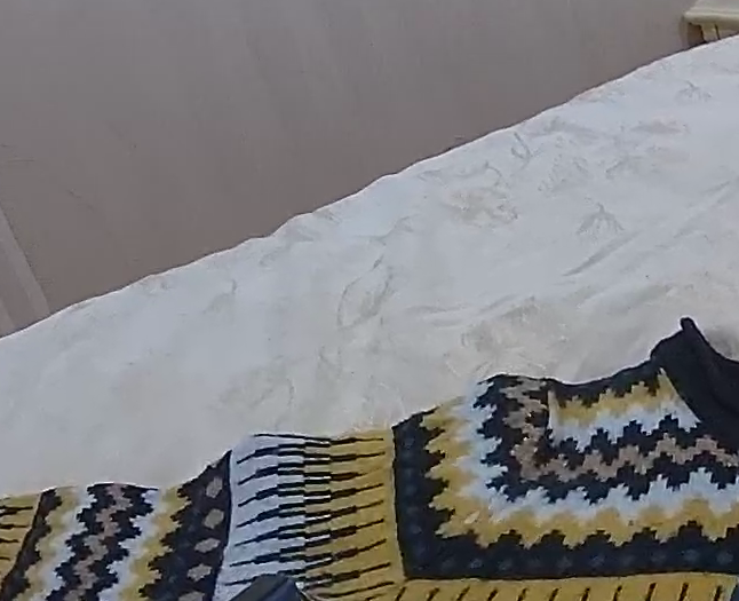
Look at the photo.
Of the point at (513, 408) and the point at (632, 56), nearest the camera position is the point at (513, 408).
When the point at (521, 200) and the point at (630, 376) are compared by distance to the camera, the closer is the point at (630, 376).
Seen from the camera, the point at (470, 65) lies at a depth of 135 cm.
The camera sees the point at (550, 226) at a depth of 52 cm.
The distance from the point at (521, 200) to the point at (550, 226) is 6 cm.
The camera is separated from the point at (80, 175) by 123 cm.
